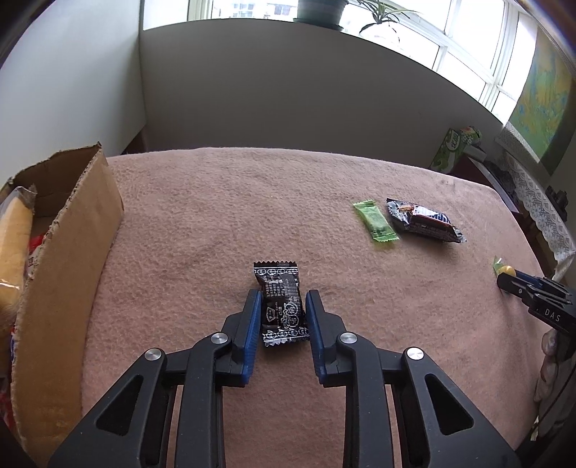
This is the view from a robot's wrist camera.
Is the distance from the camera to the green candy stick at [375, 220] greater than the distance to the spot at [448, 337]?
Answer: yes
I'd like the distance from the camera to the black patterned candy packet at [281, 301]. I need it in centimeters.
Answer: 11.9 centimeters.
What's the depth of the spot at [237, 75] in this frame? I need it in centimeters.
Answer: 47.9 centimeters from the camera.
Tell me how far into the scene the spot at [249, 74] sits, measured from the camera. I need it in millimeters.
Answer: About 482 millimeters.
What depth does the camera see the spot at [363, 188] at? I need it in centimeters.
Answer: It's 21.2 centimeters away.
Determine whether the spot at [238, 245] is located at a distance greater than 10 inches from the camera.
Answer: no
